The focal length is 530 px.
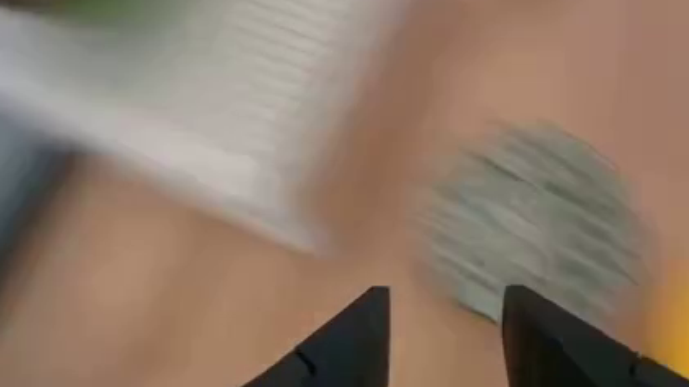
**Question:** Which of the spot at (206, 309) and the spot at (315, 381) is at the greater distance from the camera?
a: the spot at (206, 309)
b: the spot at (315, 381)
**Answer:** a: the spot at (206, 309)

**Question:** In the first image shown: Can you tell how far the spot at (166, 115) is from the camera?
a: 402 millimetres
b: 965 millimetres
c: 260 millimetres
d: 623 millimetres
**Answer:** a: 402 millimetres

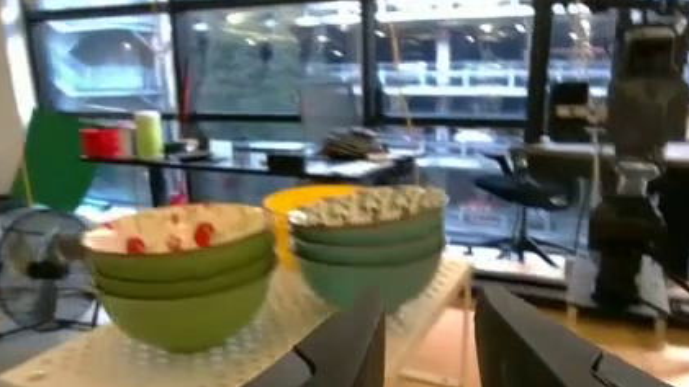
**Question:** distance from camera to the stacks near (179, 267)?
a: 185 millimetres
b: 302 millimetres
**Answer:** b: 302 millimetres

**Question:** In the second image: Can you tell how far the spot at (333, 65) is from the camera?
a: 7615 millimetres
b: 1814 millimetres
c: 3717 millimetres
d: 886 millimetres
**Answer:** c: 3717 millimetres

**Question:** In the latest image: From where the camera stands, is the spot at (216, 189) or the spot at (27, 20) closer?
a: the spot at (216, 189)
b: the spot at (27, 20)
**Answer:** a: the spot at (216, 189)

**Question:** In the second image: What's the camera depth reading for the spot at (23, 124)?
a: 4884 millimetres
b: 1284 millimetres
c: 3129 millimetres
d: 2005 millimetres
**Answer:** a: 4884 millimetres

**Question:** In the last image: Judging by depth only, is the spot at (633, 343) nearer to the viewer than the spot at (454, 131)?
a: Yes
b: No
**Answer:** a: Yes

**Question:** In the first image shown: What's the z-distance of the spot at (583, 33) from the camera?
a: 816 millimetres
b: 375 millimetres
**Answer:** b: 375 millimetres

